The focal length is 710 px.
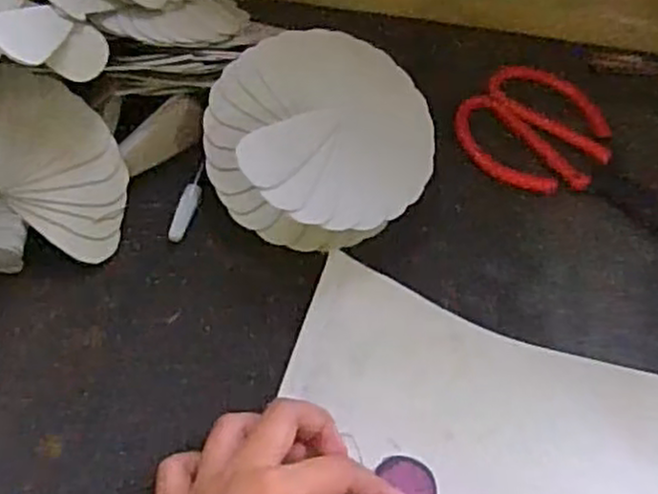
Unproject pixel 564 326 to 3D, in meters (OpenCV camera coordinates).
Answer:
(0.133, 0.041, 0.416)

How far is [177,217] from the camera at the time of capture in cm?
42.5

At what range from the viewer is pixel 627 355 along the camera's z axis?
16.01 inches

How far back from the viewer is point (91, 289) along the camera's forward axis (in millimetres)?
404

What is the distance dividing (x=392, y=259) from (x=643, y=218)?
16.0 centimetres

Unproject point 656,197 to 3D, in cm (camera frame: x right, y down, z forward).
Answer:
(20.6, -3.4, 45.2)

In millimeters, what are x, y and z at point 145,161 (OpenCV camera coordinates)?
(-112, -54, 426)

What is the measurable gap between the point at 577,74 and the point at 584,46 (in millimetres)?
31

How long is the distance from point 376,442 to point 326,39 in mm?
233

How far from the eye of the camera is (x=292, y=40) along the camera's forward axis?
426mm

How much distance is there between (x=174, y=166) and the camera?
43.3 cm

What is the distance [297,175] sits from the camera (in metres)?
0.38

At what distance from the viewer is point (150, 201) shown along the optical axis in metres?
0.42

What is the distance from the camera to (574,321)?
417 millimetres

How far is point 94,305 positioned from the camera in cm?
40.1

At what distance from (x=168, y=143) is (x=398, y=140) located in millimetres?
140

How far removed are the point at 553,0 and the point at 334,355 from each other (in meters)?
0.29
